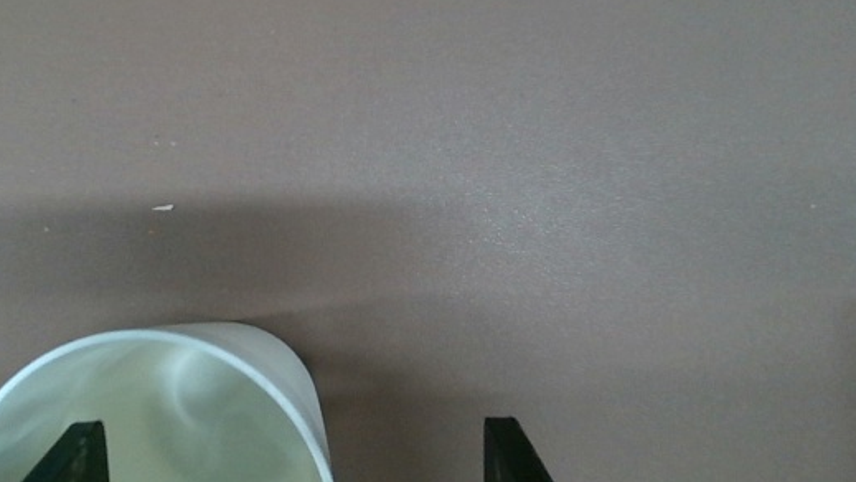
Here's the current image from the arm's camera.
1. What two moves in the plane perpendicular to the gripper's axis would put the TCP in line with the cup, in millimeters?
left 24 / down 31
